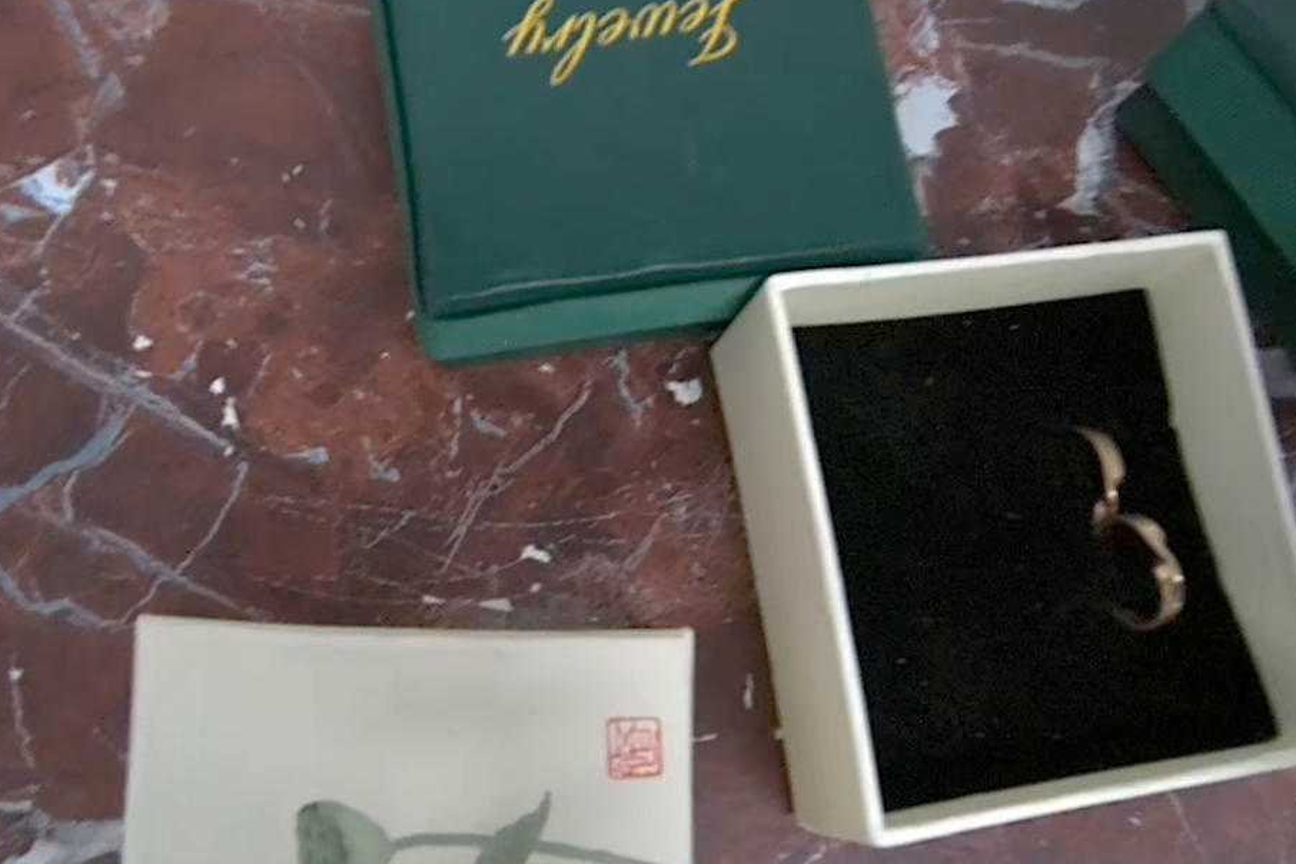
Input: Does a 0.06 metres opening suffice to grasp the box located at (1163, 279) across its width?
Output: No.
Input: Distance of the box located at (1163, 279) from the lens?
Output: About 17.5 centimetres.
